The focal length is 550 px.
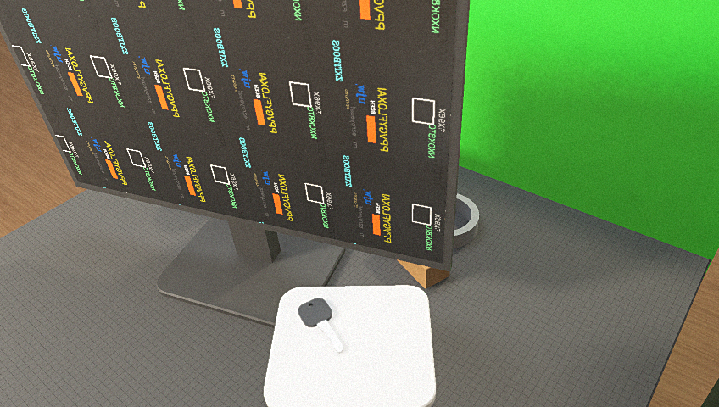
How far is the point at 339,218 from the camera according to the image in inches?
24.55

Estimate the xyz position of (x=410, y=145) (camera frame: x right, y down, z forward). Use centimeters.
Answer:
(4.9, -5.5, 52.5)

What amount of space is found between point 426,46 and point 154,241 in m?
0.531

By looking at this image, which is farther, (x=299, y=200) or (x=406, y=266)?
(x=406, y=266)

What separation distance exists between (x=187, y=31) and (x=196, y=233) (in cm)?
34.3

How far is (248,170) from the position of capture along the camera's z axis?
0.629 m

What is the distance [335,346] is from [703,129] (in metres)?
0.781

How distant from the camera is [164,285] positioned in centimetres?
72.2

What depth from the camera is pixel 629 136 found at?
0.977 meters

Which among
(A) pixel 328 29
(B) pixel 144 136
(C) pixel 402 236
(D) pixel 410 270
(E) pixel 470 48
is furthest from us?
(E) pixel 470 48

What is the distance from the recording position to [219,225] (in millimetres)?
809

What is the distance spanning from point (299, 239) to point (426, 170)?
0.293m

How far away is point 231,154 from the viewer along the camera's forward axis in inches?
24.54

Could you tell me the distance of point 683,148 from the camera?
92.8 centimetres

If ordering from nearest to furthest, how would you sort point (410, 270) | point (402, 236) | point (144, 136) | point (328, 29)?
point (328, 29), point (402, 236), point (144, 136), point (410, 270)

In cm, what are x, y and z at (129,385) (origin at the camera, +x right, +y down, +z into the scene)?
(-26.0, 20.5, 62.0)

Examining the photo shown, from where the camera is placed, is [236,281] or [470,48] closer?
[236,281]

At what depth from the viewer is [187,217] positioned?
2.763 feet

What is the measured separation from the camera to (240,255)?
2.481 feet

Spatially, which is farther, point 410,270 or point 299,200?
point 410,270

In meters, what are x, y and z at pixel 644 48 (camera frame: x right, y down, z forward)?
(0.458, -0.249, 0.882)

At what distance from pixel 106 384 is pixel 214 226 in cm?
26.2

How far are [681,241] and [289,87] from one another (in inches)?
33.29
